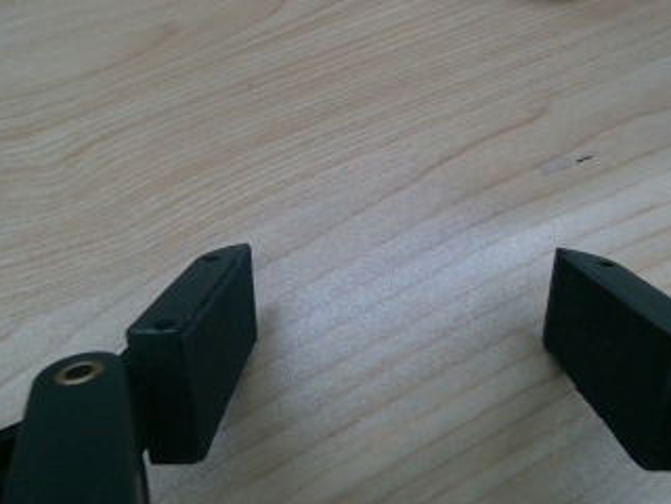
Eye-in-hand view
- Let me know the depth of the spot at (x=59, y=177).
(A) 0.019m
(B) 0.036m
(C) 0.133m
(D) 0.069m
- C
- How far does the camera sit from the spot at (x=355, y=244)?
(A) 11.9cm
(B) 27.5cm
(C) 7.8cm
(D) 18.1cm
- A
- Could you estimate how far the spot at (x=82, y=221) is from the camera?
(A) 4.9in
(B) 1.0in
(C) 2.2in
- A
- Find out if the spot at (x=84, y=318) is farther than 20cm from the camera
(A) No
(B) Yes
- A
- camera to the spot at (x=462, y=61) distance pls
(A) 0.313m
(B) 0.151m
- B
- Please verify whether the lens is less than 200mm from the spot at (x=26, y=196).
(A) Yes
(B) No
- A
